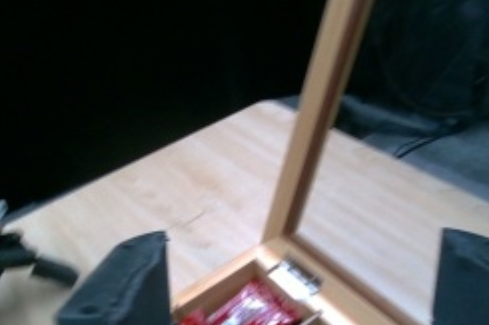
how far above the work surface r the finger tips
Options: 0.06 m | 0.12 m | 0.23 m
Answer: 0.23 m
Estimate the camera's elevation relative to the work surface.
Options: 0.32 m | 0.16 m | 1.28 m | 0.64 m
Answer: 0.32 m
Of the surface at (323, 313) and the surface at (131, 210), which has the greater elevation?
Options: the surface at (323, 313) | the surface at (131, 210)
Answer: the surface at (323, 313)
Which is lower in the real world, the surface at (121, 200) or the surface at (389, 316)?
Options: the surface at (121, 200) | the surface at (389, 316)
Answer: the surface at (121, 200)
